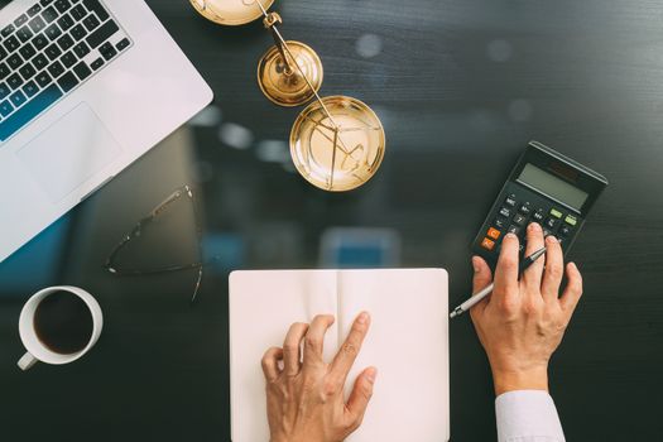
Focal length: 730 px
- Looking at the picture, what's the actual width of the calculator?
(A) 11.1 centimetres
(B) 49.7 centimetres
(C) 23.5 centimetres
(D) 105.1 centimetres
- (A)
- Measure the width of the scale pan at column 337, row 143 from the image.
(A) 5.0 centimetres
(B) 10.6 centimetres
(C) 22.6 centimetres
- (B)
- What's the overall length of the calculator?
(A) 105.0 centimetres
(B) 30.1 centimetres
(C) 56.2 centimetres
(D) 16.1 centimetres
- (D)
